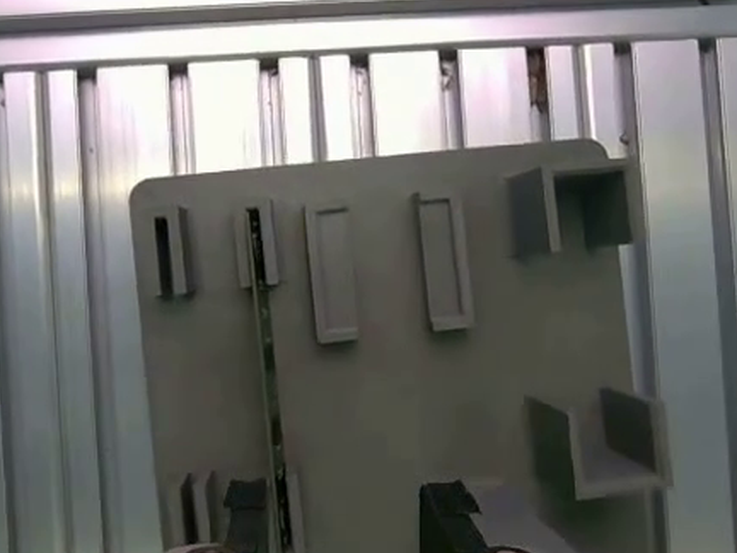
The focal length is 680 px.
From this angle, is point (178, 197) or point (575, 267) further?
point (575, 267)

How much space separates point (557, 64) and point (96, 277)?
0.740ft

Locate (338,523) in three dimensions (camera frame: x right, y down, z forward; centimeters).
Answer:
(-1.3, 10.4, 29.0)

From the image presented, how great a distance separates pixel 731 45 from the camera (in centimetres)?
31.8

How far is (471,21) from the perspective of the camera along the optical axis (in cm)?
30.2

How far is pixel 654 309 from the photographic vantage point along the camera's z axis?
315 mm

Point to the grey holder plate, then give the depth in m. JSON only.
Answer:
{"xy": [372, 413], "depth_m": 0.290}

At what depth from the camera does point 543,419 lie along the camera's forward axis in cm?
28.7

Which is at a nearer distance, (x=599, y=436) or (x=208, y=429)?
(x=208, y=429)

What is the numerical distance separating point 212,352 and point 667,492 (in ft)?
0.69

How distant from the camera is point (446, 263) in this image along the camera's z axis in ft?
0.94

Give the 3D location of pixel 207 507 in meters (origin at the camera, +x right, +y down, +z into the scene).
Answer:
(-0.064, 0.092, 0.266)

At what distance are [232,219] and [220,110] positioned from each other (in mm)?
50

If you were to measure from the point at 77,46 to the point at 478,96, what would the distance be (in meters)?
0.18

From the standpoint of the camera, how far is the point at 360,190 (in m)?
0.29

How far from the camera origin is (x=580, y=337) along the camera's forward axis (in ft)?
0.99

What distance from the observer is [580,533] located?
0.994 ft
